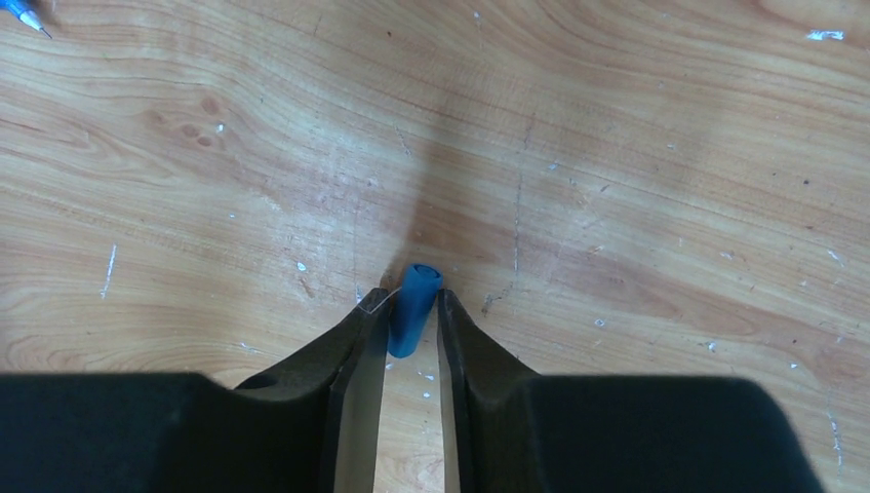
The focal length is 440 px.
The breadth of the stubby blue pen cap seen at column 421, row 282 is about 1.1 cm.
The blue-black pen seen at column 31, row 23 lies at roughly 12.7 cm from the camera.
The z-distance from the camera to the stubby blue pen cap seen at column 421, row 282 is 14.4 cm.
